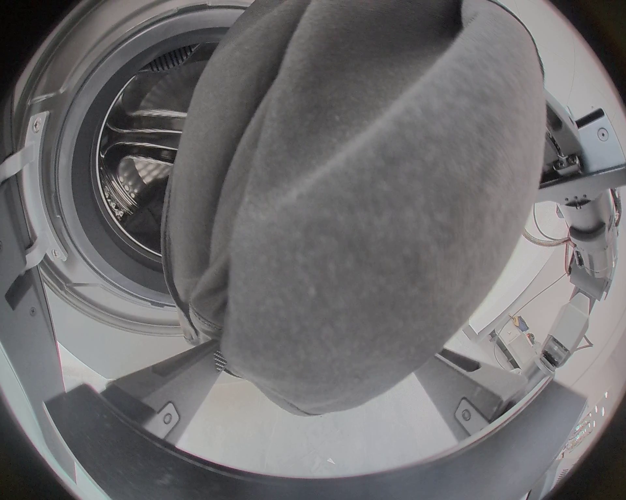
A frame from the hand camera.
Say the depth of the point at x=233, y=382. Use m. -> approx. 0.348 metres
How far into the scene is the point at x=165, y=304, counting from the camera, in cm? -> approx. 16.6 centimetres
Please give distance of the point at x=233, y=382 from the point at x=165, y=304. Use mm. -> approx. 336 millimetres
